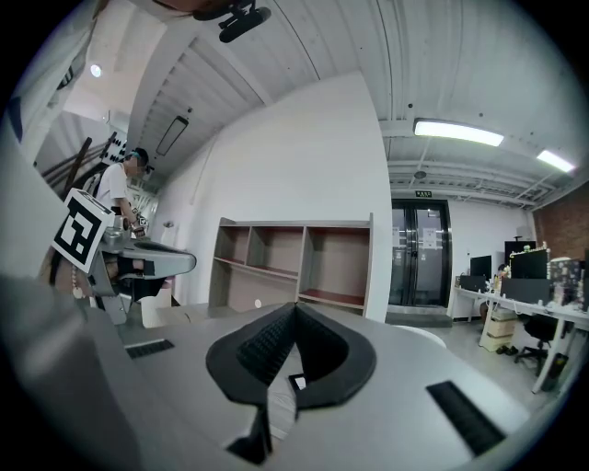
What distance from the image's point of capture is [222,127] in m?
1.722

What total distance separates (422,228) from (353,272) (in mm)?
3282

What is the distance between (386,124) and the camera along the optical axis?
1.319 metres

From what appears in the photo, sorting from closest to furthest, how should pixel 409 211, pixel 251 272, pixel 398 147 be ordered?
pixel 251 272 → pixel 398 147 → pixel 409 211

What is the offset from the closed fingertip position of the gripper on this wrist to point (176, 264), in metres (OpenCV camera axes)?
(-0.145, -0.014, 0.035)

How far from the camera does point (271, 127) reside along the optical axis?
1.058m

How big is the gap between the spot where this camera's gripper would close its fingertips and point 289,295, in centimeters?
63.1

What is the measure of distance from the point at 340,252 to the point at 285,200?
434 mm

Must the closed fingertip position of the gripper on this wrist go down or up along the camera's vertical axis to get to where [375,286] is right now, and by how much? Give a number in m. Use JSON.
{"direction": "down", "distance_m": 0.164}

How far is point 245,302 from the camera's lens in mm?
801

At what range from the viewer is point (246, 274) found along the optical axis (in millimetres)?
834

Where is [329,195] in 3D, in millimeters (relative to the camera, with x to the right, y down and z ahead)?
(166, -197, 687)

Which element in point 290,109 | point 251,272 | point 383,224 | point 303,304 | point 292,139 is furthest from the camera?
point 290,109

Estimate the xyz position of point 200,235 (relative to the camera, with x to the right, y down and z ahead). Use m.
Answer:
(-0.946, 0.010, 1.209)

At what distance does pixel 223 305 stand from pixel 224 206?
2.585 feet

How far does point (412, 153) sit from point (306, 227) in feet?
8.081

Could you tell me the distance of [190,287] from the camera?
3.762ft

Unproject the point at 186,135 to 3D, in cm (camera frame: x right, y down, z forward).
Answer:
(-195.4, -174.7, 177.0)

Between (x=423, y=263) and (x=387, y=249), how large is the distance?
3116 mm

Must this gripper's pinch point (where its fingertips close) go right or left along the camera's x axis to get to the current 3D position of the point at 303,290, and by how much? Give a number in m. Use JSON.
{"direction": "right", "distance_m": 0.035}

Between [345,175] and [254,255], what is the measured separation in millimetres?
642

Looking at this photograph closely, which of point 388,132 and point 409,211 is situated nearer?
point 388,132

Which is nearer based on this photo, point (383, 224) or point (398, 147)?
point (383, 224)

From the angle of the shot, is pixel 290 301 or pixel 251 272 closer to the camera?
pixel 290 301

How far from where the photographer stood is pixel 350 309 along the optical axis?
1.755 ft

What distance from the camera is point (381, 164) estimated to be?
592mm

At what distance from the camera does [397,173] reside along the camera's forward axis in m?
2.085
